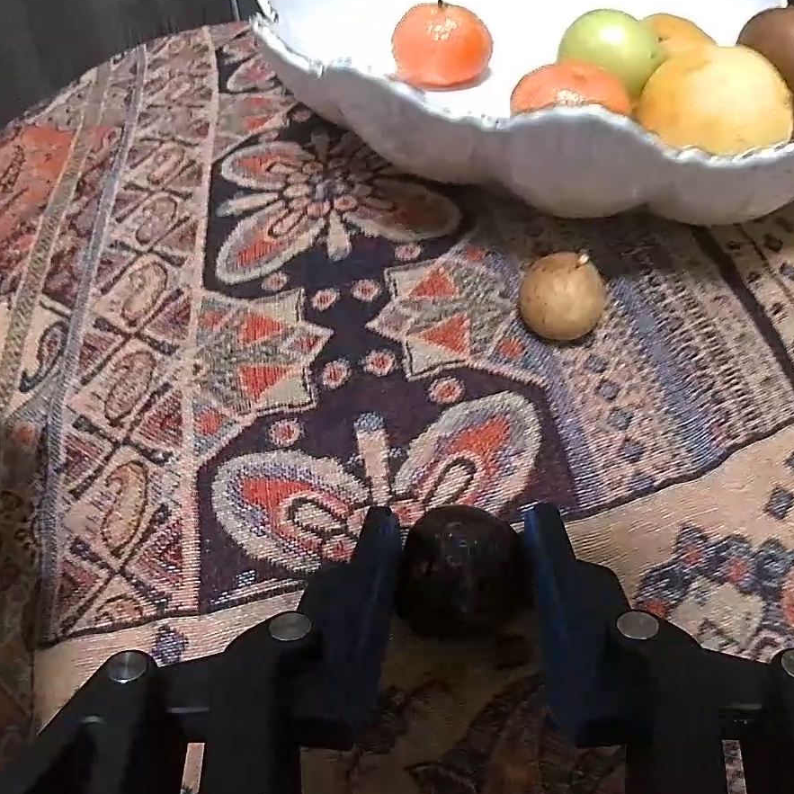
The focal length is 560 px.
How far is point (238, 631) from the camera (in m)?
0.118
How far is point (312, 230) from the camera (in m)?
0.194
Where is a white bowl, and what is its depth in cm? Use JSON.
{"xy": [597, 180], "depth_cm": 13.8}
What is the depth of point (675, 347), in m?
0.165
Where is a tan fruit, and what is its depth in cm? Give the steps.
Position in the image: (561, 298)
Opposite edges: (562, 252), (562, 343)
Span in the image = 343 − 252 = 91 px
Physical span ≈ 2.7 cm
Depth = focal length × physical span / span in the image = 560 × 2.7 / 91 = 16.6 cm
